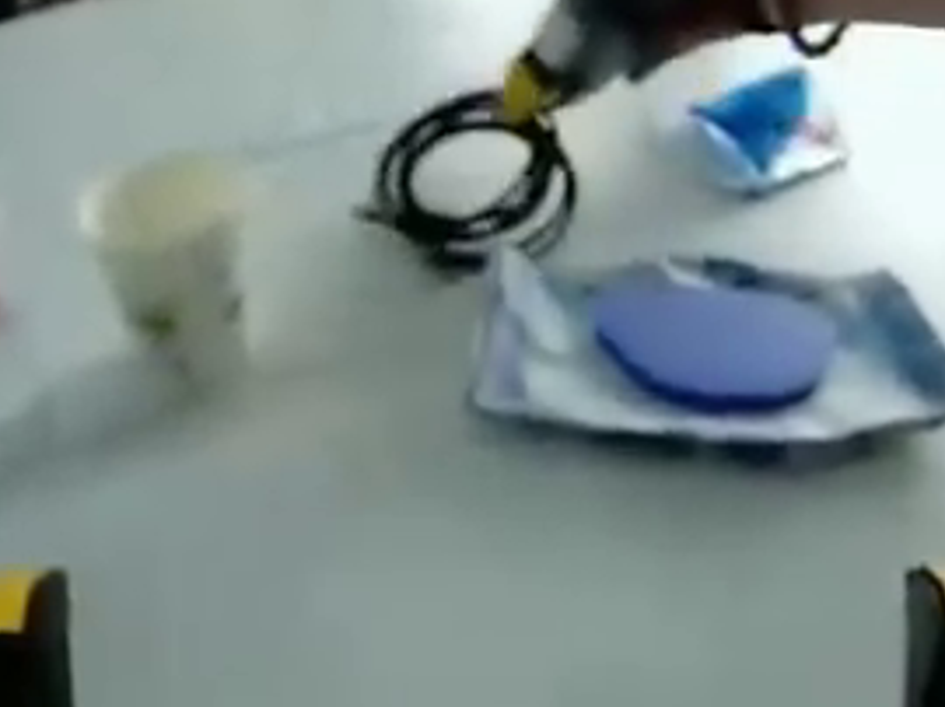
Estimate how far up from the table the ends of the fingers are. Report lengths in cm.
9.9 centimeters
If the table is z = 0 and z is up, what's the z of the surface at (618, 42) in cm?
11.0 centimeters
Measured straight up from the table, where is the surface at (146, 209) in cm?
6.5 centimeters
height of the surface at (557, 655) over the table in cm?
0.0 centimeters
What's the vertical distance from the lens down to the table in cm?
21.2 centimeters
